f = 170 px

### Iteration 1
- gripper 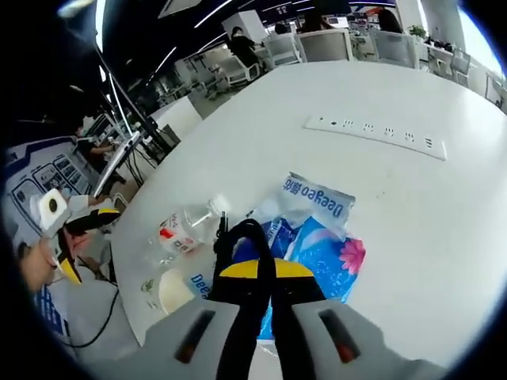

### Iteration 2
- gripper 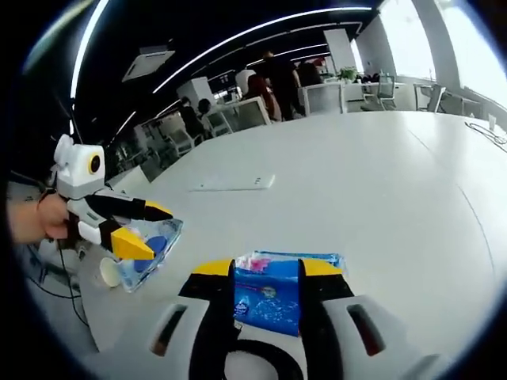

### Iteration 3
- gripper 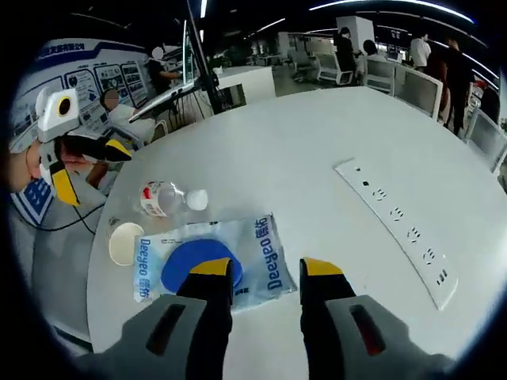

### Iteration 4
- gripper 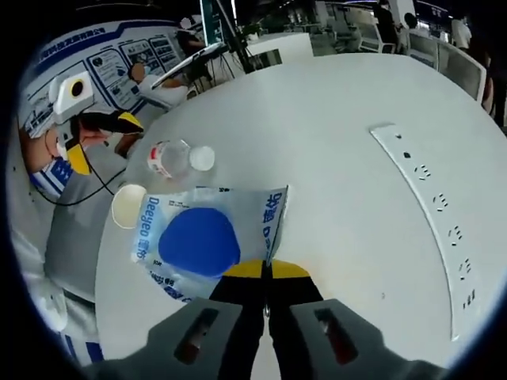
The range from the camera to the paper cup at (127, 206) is 19.0 cm.
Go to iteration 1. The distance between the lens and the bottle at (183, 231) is 20.4 cm.
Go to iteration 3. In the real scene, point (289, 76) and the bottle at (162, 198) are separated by 479.8 cm, point to point.
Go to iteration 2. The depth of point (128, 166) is 392.4 cm.
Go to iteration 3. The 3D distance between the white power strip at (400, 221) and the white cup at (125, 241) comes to 40.1 cm.
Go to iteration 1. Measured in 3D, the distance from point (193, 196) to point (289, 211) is 21.4 cm.
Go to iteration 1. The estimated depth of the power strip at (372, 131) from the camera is 24.9 cm.
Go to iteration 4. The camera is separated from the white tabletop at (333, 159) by 17.8 cm.
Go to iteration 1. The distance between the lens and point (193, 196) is 32.5 cm.
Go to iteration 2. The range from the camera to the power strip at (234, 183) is 45.4 cm.
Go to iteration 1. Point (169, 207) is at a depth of 33.4 cm.
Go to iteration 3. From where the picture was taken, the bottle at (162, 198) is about 21.8 cm away.
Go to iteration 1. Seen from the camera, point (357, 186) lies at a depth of 20.2 cm.
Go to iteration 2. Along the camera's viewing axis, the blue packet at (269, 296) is 16.6 cm out.
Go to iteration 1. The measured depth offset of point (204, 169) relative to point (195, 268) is 15.5 cm.
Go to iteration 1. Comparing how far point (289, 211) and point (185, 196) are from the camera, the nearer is point (289, 211).
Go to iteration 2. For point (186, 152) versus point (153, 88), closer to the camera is point (186, 152).
